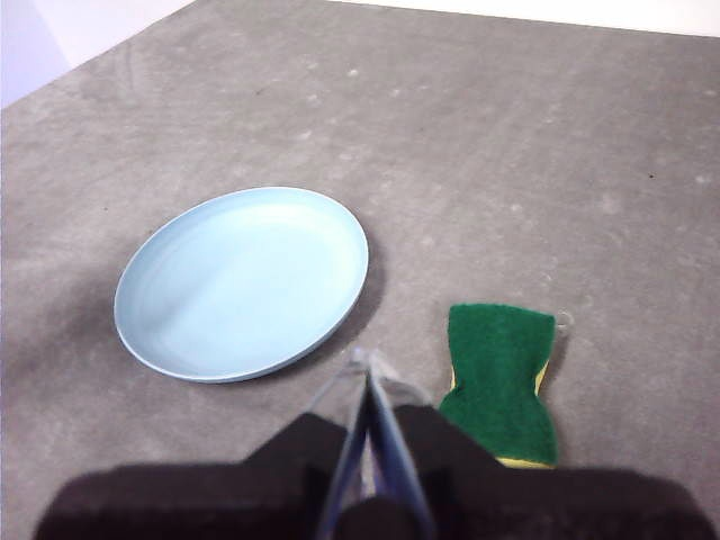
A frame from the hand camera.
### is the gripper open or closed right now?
closed

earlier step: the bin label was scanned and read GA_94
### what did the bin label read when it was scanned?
the bin label read GA_94.

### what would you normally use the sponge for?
scrubbing dishes

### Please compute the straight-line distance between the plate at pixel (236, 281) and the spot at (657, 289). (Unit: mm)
Close to 320 millimetres.

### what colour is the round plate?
light blue

